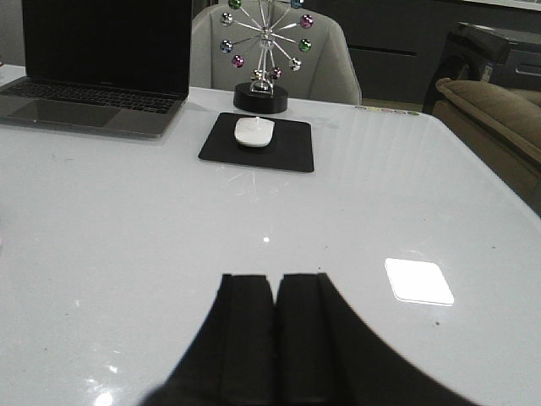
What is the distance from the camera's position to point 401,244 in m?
0.455

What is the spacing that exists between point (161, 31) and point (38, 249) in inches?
20.71

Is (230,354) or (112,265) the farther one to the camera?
(112,265)

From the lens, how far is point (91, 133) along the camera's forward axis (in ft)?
2.016

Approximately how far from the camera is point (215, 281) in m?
0.369

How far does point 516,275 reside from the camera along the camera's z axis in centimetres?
42.8

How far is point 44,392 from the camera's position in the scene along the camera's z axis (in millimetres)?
262

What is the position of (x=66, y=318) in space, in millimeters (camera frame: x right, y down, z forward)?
(-151, 94, 314)

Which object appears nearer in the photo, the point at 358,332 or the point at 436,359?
the point at 358,332

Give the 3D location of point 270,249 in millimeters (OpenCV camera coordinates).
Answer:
(3, 56, 420)

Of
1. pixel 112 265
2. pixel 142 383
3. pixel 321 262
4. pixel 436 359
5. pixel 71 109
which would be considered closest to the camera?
pixel 142 383

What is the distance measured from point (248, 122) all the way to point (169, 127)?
127 mm

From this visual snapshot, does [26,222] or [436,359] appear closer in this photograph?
[436,359]

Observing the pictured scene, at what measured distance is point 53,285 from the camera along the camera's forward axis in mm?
343

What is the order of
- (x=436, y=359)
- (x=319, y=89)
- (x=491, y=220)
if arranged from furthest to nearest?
(x=319, y=89) → (x=491, y=220) → (x=436, y=359)

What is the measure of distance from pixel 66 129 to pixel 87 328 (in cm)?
39.7

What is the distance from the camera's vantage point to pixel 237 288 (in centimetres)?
10.7

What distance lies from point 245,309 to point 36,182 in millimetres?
464

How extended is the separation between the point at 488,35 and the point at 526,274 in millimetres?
1890

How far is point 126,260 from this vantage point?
37.9 centimetres

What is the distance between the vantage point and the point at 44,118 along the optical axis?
2.049 ft

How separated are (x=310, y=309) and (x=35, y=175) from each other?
48.8cm

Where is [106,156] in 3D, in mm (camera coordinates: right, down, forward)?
(-216, -50, 559)
